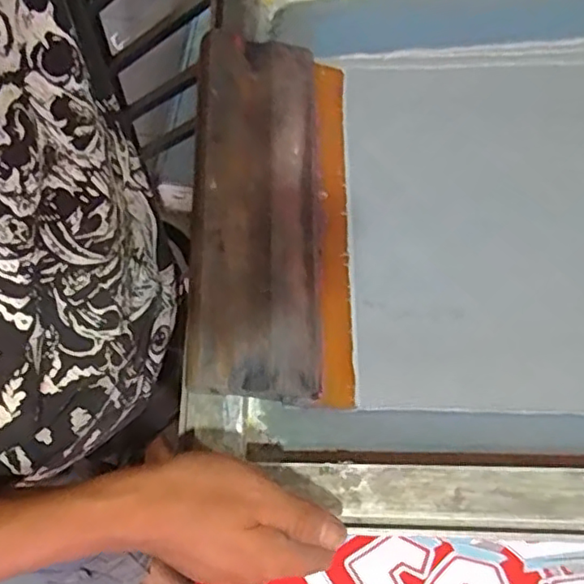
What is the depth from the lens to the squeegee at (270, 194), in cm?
43.2
